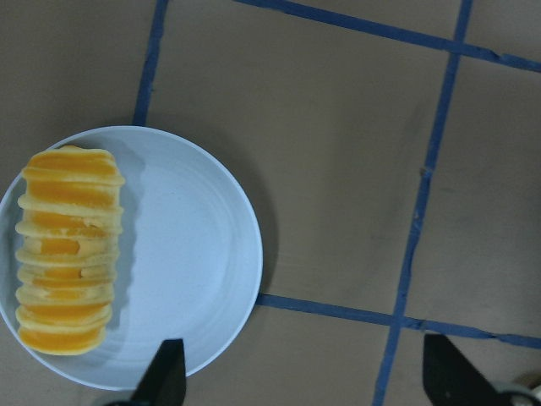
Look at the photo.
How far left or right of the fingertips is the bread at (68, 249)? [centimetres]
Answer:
15.1 centimetres left
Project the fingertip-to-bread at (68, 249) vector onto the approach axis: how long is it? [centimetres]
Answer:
10.9 centimetres
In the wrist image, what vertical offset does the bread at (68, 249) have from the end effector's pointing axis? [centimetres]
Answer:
1.4 centimetres up
